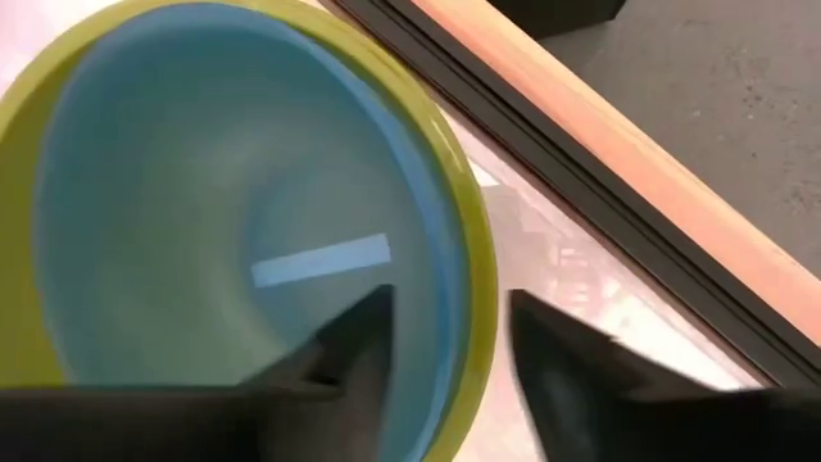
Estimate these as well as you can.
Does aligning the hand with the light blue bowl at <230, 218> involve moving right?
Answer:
no
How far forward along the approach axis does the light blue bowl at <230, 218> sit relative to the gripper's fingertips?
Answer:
6.6 centimetres
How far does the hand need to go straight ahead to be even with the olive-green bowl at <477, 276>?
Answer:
0.8 centimetres
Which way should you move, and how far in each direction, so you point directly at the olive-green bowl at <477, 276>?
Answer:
right: 0.8 centimetres, then up: 0.4 centimetres
